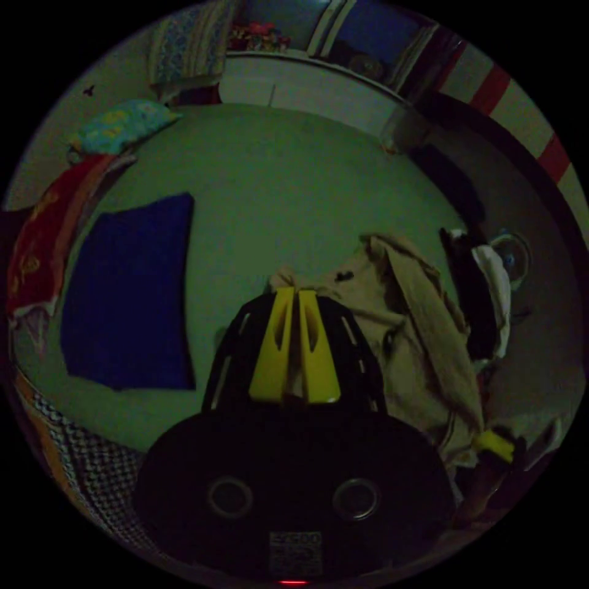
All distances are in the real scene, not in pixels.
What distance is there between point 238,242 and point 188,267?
0.333 ft

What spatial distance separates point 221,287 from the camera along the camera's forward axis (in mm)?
259

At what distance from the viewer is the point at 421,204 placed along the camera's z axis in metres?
0.60

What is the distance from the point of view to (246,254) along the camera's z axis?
0.953 feet

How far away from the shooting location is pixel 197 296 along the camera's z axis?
247mm

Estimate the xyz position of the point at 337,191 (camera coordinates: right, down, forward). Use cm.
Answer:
(11.7, -31.6, 43.4)

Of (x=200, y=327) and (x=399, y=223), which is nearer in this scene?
(x=200, y=327)

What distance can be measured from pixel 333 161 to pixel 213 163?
16.36 inches

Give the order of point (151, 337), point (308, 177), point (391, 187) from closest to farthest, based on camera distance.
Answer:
point (151, 337) → point (308, 177) → point (391, 187)

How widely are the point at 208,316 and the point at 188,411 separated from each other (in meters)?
0.16

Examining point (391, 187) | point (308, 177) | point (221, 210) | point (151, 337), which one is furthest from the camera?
point (391, 187)

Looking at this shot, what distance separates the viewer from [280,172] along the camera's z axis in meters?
0.40

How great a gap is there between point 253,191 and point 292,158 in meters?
0.24

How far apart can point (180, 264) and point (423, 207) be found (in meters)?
0.91

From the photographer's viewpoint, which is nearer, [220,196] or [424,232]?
[220,196]

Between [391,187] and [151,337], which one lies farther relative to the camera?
[391,187]

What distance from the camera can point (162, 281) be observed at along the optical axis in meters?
0.23

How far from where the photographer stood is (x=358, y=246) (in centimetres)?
38.2

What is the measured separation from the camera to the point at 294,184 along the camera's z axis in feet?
1.29

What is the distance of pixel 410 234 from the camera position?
1.509ft

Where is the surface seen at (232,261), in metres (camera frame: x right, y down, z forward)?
(-0.109, -0.068, 0.279)

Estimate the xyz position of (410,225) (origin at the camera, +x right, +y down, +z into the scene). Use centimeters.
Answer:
(38.5, -25.5, 48.1)

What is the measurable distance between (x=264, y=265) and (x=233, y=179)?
0.875 feet
